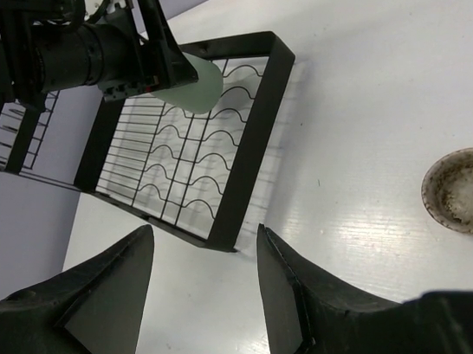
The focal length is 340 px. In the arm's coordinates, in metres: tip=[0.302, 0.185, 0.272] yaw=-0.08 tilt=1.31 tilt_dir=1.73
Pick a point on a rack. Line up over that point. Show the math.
Rack: pixel (178, 168)
Going straight down, the gripper lands at: (389, 278)
Gap right in the image ≈ -0.284 m
Gap up in the image ≈ 0.191 m
Image right, in the arm's axes = (cos(yaw), sin(yaw)) = (cos(-0.08), sin(-0.08)) = (0.997, -0.080)
Image up, in the arm's axes = (-sin(yaw), cos(yaw)) = (0.080, 0.997)
Move = gap right × image right + gap up × image up = -0.284 × (0.997, -0.080) + 0.191 × (0.080, 0.997) = (-0.268, 0.213) m
Goal = tip + move = (0.302, 0.185) + (-0.268, 0.213) = (0.034, 0.398) m
Distance to move = √((-0.268)² + 0.213²) = 0.342 m
Lined up already (within 0.02 m)? 0.342 ≥ 0.02, so no
